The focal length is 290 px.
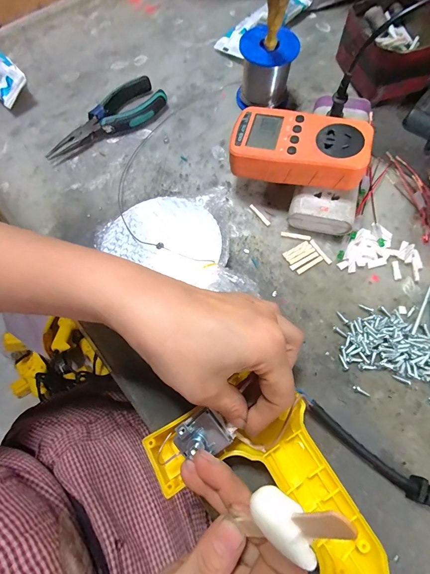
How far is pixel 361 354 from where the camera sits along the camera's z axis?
254 mm

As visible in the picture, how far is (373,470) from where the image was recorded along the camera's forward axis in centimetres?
22.8

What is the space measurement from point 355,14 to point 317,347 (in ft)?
1.36

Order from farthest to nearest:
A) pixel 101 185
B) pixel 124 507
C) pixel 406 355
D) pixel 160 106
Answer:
pixel 160 106, pixel 101 185, pixel 124 507, pixel 406 355

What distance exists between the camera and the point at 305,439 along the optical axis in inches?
8.24

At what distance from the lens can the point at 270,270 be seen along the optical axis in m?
0.29

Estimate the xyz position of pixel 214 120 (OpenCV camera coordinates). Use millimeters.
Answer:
(-1, -208, 360)

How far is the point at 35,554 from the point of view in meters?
0.18

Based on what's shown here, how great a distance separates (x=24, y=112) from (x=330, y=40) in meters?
0.43

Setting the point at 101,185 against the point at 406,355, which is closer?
the point at 406,355

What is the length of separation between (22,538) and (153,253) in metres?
0.22

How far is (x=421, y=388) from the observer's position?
0.25 metres

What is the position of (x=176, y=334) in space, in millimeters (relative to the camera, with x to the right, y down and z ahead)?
(-20, 25, 149)

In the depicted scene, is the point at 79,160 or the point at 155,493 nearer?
the point at 155,493

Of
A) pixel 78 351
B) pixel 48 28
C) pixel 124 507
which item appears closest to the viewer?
pixel 124 507

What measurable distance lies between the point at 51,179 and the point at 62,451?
30.0 centimetres

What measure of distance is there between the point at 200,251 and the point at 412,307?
204 mm

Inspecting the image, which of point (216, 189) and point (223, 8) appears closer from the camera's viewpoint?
point (216, 189)

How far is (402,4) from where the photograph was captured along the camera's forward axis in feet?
1.18

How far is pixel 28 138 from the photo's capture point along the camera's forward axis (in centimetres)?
35.6

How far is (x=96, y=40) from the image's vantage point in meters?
0.42

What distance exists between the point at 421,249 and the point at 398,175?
0.308 ft

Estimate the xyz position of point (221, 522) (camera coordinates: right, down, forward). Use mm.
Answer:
(4, 129, 158)
